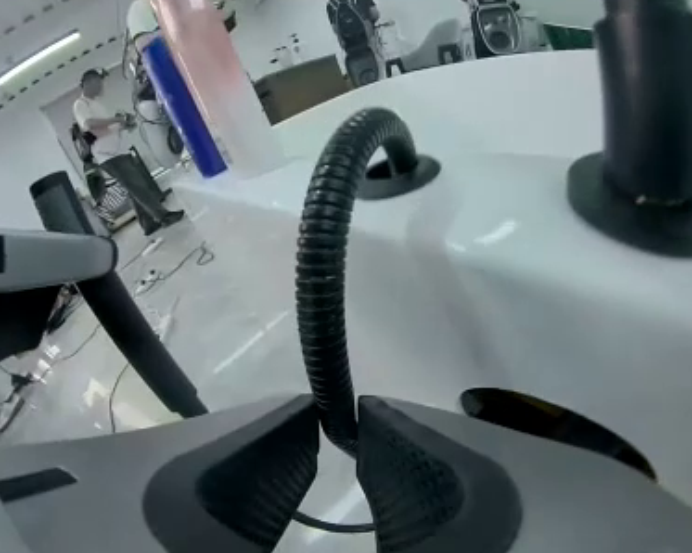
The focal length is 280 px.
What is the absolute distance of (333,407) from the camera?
101 millimetres

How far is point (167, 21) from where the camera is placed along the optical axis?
0.517 feet

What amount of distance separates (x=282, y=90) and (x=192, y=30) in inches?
49.24

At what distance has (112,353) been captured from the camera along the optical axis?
1155 millimetres

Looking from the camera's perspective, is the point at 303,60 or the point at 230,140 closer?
the point at 230,140

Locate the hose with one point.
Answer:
(325, 277)

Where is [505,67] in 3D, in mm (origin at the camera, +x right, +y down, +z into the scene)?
(386, -492, 522)

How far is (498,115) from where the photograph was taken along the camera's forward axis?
0.598 meters

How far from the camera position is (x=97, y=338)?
1.338 metres

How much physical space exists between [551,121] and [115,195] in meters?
5.368

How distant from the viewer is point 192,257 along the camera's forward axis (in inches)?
68.06

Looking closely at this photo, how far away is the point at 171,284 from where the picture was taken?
59.41 inches

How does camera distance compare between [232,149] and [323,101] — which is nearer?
[232,149]

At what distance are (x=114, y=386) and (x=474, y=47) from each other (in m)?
3.770

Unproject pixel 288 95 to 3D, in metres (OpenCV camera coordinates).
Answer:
(-0.278, -0.886, 1.208)

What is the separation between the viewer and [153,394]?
2.873 ft

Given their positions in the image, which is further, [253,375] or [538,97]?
[253,375]

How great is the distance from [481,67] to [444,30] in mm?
1124
